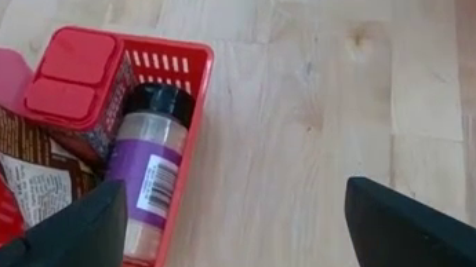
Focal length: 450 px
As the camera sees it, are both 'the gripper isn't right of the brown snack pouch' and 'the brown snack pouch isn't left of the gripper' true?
no
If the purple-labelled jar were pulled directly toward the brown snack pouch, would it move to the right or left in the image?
left
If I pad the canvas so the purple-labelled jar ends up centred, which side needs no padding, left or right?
right
